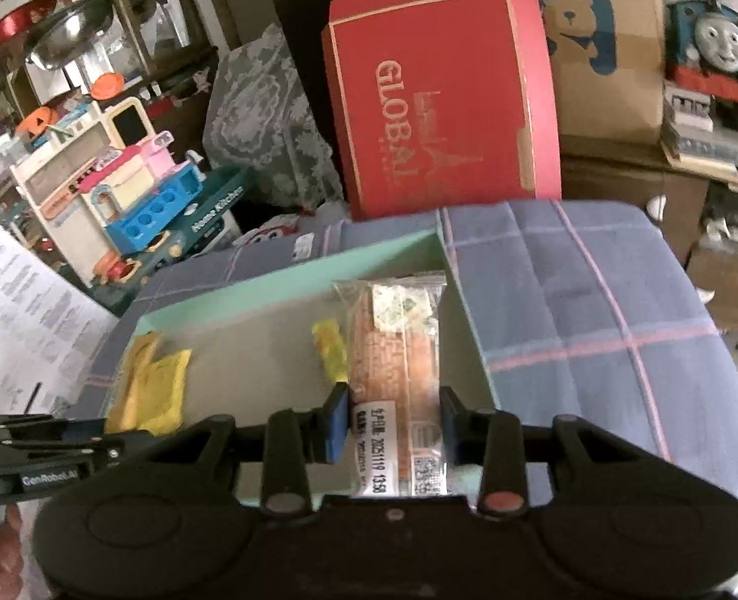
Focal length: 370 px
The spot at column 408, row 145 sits 521 millimeters from the camera.
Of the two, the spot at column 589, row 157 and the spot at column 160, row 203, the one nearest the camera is the spot at column 589, row 157.
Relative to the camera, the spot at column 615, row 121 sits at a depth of 457 millimeters.
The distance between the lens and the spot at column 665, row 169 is 430 millimeters.
